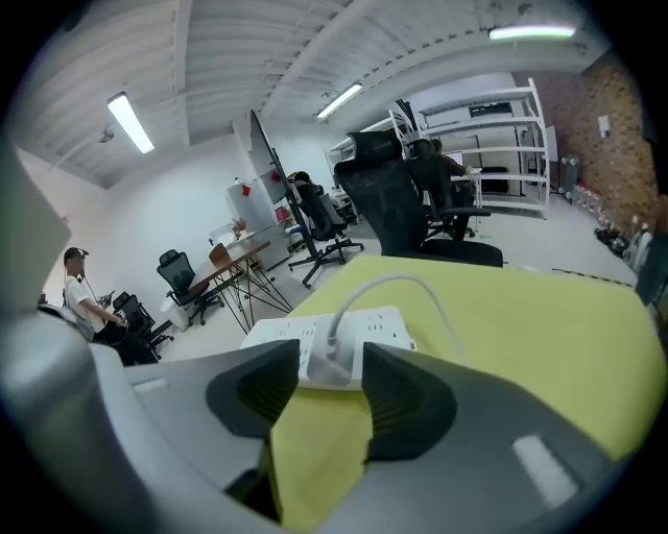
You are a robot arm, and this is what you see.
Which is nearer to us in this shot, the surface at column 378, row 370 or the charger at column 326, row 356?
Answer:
The surface at column 378, row 370 is the nearer one.
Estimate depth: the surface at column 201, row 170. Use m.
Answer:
The surface at column 201, row 170 sits about 2.000 m away.
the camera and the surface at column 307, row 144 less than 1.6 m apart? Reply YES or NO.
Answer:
NO.
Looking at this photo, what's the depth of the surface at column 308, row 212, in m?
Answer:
Roughly 1.805 m from the viewpoint.
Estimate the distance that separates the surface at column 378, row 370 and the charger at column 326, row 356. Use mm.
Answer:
About 78 mm, straight-line.
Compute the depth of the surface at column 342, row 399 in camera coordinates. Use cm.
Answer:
That's 12.7 cm.
